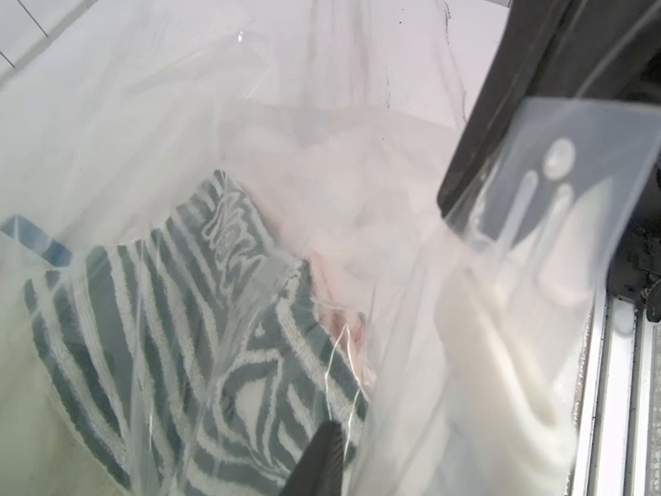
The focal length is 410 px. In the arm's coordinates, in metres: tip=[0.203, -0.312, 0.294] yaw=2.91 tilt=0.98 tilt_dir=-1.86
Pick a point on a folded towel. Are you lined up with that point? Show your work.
Folded towel: at (199, 342)
Spot straight below the gripper: (363, 444)
Gap right in the image: about -0.146 m
Gap up in the image: about 0.073 m
Image right, in the arm's axes = (cos(yaw), sin(yaw)) = (cos(2.91), sin(2.91)) = (-0.973, 0.230)
Image up, in the arm's axes = (-sin(yaw), cos(yaw)) = (-0.230, -0.973)
Move = gap right * image right + gap up * image up = -0.146 * (-0.973, 0.230) + 0.073 * (-0.230, -0.973) = (0.125, -0.105) m
Target = tip + move = (0.203, -0.312) + (0.125, -0.105) = (0.328, -0.417) m
Length of the move = sqrt(0.125^2 + (-0.105)^2) = 0.163 m
Lined up (within 0.02 m)? 0.163 >= 0.02, so no
